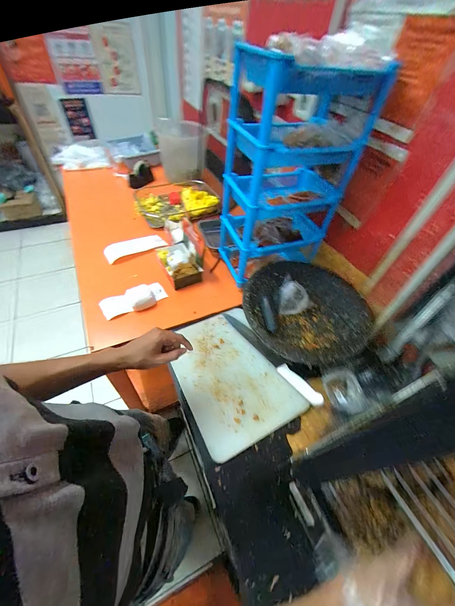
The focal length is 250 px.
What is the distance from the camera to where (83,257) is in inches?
68.85

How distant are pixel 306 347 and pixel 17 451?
0.605 meters

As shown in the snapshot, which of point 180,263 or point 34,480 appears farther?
point 180,263

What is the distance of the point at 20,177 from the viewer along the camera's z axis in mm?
1805

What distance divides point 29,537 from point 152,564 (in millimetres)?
266

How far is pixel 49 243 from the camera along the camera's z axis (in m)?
1.966

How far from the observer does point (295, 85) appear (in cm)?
55.7

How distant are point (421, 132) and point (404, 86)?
0.114 meters

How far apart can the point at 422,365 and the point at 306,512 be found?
44.4 centimetres

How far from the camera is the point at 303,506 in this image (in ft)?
1.436

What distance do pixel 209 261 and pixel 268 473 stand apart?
681 millimetres

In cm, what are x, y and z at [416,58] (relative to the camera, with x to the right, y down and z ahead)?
(39.0, -50.5, 50.5)

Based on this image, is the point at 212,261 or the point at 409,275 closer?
the point at 409,275

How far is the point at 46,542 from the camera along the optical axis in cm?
16.1

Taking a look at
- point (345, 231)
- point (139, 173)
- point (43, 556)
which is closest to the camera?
point (43, 556)

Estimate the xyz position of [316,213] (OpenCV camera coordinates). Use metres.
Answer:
(0.287, -0.288, 0.789)

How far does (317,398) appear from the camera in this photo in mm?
605

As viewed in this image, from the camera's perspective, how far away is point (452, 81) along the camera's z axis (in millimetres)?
455

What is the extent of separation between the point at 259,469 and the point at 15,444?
1.630 ft

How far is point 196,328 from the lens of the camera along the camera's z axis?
73.4 cm

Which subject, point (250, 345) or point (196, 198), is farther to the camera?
point (196, 198)

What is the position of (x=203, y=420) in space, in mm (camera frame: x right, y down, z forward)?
(-57, 278, 580)

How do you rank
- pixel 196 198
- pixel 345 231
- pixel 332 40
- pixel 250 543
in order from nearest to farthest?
1. pixel 250 543
2. pixel 332 40
3. pixel 345 231
4. pixel 196 198
